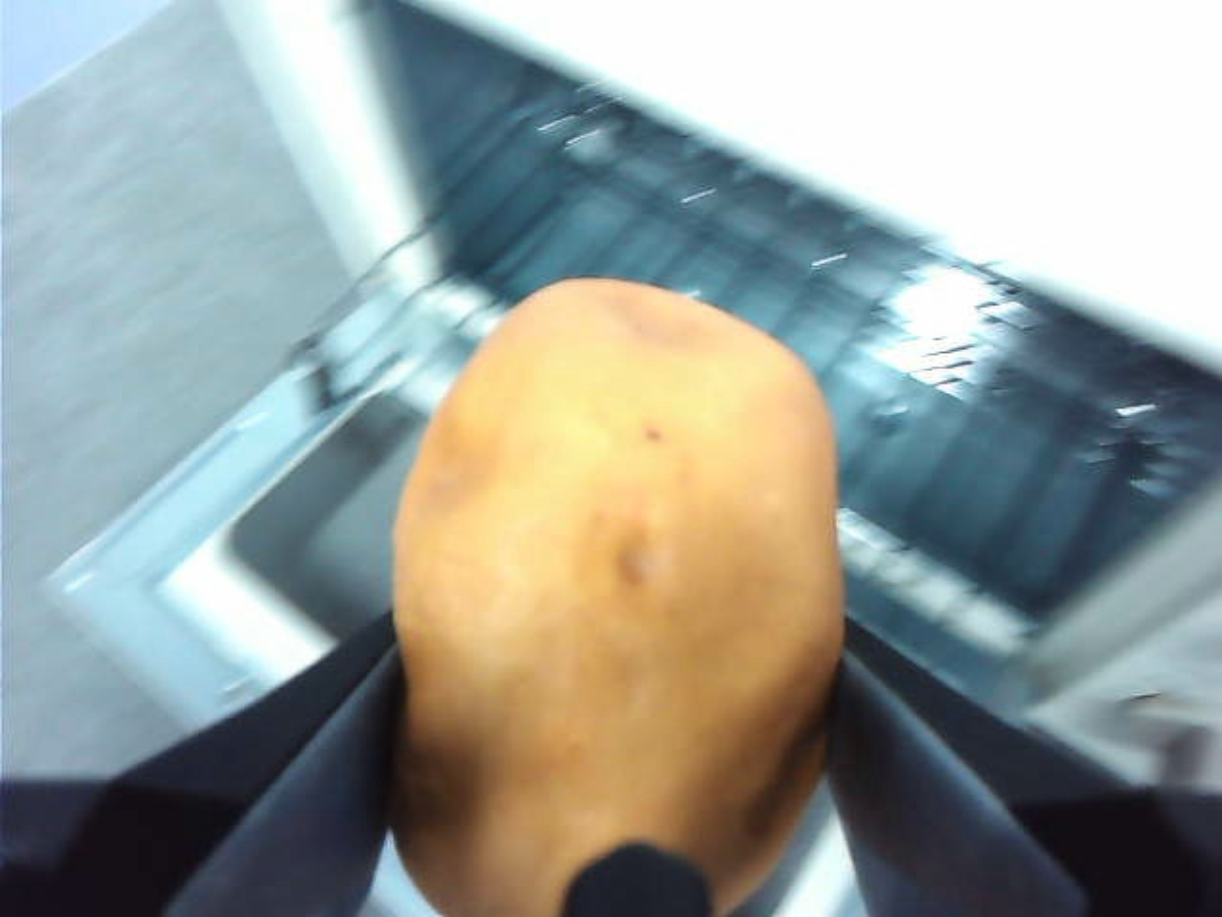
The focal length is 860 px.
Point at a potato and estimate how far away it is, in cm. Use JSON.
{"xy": [621, 625], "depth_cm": 8.7}
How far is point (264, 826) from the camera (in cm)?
8.0
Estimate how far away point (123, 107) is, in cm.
48.0
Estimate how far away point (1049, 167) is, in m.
0.145
